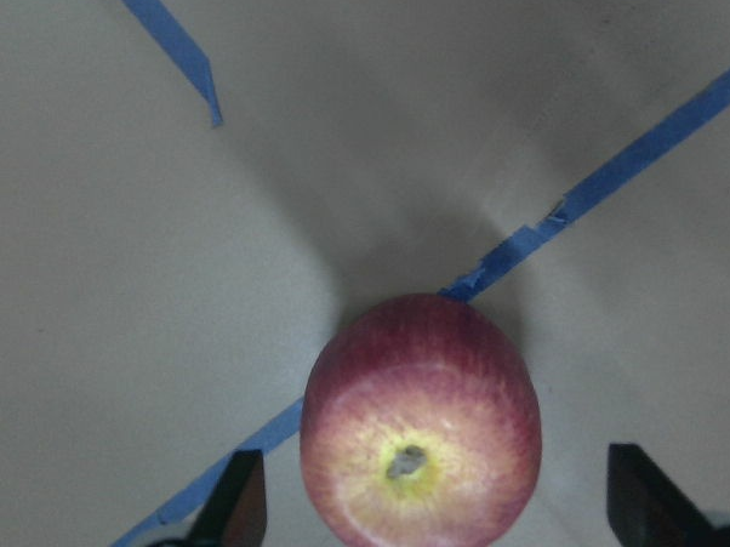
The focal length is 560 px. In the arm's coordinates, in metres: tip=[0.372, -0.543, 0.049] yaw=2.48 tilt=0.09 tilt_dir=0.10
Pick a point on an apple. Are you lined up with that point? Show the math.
Apple: pixel (421, 431)
Going straight down, the gripper lands at: (432, 459)
Gap right in the picture ≈ -0.003 m
Gap up in the picture ≈ 0.012 m
Picture right, in the arm's axes = (cos(yaw), sin(yaw)) = (cos(2.48), sin(2.48)) = (-0.789, 0.614)
Picture up, in the arm's axes = (-sin(yaw), cos(yaw)) = (-0.614, -0.789)
Move = gap right · picture right + gap up · picture up = -0.003 · (-0.789, 0.614) + 0.012 · (-0.614, -0.789) = (-0.005, -0.011) m
Goal = tip + move = (0.372, -0.543) + (-0.005, -0.011) = (0.367, -0.554) m
Length of the move = √((-0.005)² + (-0.011)²) = 0.012 m
Lined up (within 0.02 m)? 0.012 < 0.02, so yes
